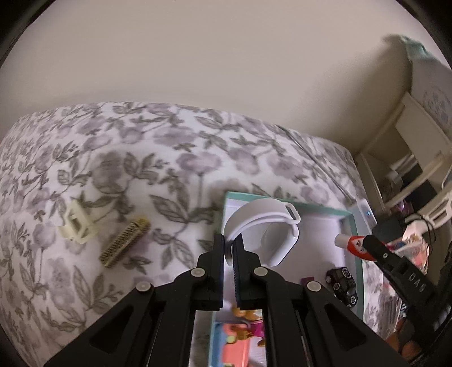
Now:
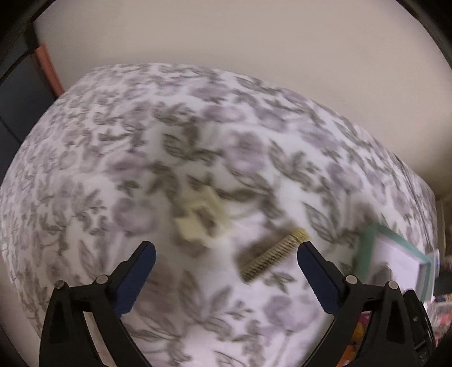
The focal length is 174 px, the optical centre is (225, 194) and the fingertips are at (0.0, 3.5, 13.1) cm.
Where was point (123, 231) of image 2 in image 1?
[40, 247]
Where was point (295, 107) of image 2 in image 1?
[156, 117]
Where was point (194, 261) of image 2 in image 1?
[78, 258]
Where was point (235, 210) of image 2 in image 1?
[99, 214]
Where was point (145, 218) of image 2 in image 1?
[49, 235]
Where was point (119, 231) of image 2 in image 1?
[38, 248]
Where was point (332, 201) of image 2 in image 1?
[180, 186]
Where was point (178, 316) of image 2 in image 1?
[78, 305]
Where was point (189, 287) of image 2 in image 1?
[79, 278]
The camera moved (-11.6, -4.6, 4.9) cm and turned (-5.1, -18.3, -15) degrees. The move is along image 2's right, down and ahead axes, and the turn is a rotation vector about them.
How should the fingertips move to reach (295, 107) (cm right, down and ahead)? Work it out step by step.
Match in image 1: (156, 117)
Lens distortion: too large to triangulate
Depth ≈ 26.2 cm
Right of the camera ≈ 12.5 cm
Down from the camera ≈ -15.2 cm
Offset = (right, down, depth) - fingertips = (12.5, -15.2, 26.2) - (0.0, 3.5, 13.1) = (12.5, -18.7, 13.1) cm
Is that point where the fingertips would close? no
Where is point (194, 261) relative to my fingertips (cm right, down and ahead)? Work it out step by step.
Match in image 1: (78, 258)
Lens distortion: too large to triangulate
Depth ≈ 16.5 cm
Right of the camera ≈ -3.2 cm
Down from the camera ≈ 6.8 cm
Offset = (right, down, depth) - fingertips = (-3.2, 6.8, 16.5) - (0.0, 3.5, 13.1) = (-3.2, 3.3, 3.4) cm
Is that point where the fingertips would close? no
